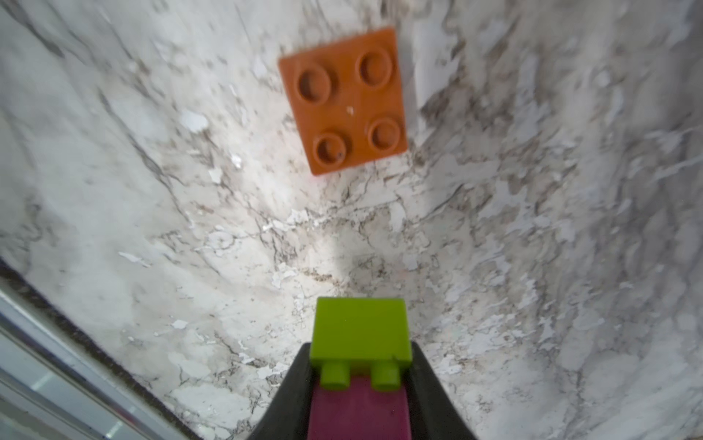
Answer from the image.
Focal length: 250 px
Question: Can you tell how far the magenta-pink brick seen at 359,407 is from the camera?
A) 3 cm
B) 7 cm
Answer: B

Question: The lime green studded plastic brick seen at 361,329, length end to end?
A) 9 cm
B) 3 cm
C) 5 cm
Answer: B

